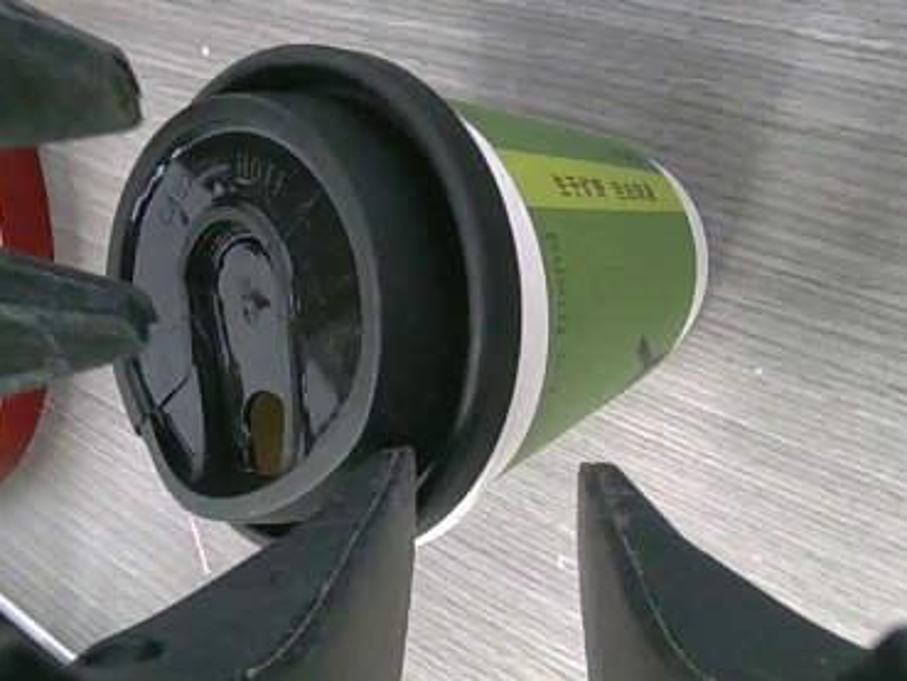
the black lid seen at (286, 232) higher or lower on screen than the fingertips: Higher.
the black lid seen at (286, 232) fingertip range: 50 mm.
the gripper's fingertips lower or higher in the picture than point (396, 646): Higher.
